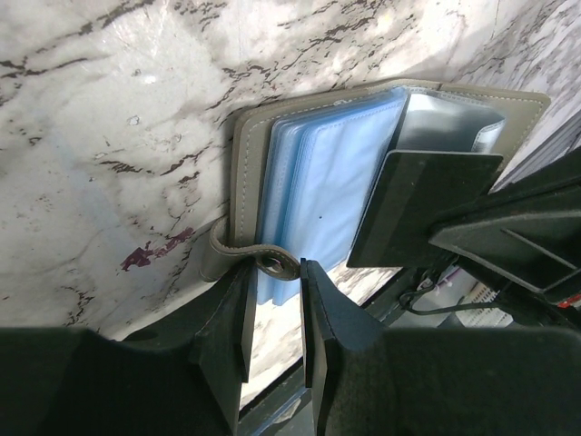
* **point (229, 346) camera distance:** 92 millimetres
* **depth of point (107, 163):** 89 millimetres
* **point (177, 64) distance from viewpoint:** 86 millimetres
* **point (289, 212) observed depth:** 136 millimetres
* **distance point (338, 198) to point (548, 369):** 124 millimetres
* **range to point (338, 198):** 152 millimetres
